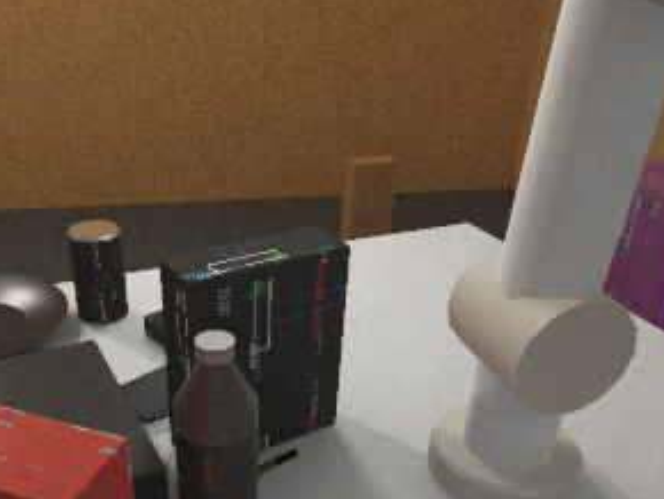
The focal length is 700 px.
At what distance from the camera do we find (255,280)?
592 mm

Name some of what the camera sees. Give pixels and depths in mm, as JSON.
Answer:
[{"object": "can", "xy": [99, 271], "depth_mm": 846}]

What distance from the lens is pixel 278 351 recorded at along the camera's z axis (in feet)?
2.08

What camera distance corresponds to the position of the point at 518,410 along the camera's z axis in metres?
0.60

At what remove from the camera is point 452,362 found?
0.85m
